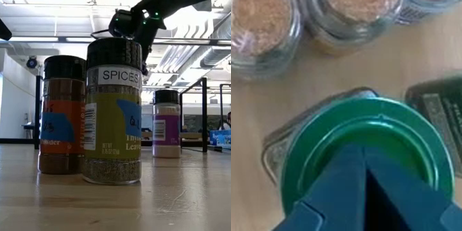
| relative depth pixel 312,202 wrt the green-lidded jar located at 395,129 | -36 mm |
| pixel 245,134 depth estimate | 212 mm |
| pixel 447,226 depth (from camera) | 68 mm |
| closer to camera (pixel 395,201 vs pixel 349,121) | Pixel 395,201 |
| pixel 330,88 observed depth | 220 mm |
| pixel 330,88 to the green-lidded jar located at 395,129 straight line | 112 mm |
